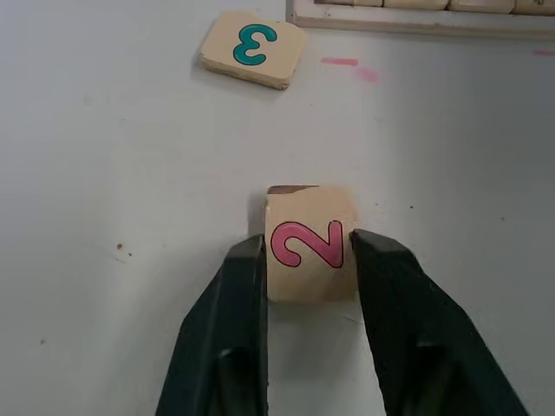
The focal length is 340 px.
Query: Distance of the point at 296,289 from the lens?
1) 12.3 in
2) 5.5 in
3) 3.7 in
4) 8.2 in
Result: 3
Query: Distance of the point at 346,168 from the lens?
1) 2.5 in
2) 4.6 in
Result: 2
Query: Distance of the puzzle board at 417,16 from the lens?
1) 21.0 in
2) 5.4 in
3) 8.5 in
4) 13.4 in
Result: 2
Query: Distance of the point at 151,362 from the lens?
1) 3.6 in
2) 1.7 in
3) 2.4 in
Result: 1
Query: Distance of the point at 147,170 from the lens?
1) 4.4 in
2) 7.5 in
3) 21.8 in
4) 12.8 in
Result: 1
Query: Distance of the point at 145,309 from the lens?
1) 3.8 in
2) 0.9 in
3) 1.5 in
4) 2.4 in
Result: 1
